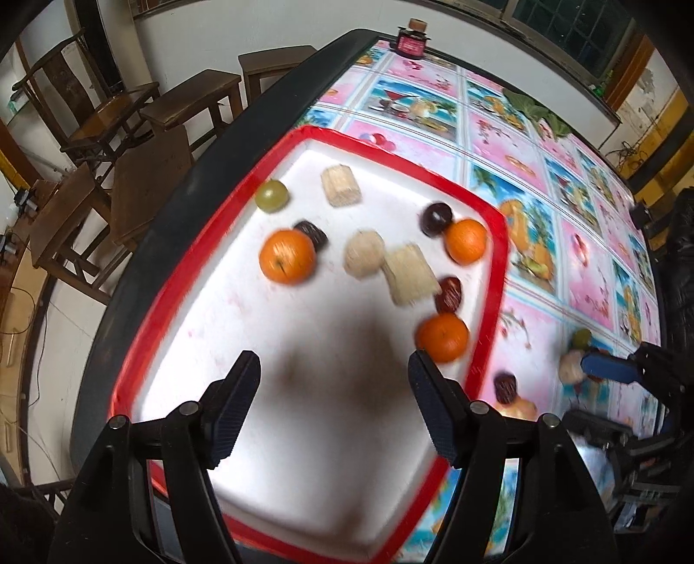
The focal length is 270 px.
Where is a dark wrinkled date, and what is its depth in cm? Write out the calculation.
Pixel: (319, 239)
Opposite edges: (300, 221), (324, 246)
Apparent size = sqrt((324 - 300)^2 + (246 - 221)^2) = 35 px
Real size ≈ 2.5 cm
Distance from the camera = focal length * real size / apparent size = 270 * 2.5 / 35 = 19.3 cm
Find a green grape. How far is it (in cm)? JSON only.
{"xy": [273, 195], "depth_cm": 19.0}
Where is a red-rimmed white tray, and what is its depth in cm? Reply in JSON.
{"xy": [331, 473], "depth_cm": 14.1}
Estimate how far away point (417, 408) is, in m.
0.161
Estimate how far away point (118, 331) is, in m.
0.159
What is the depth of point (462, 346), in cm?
15.3
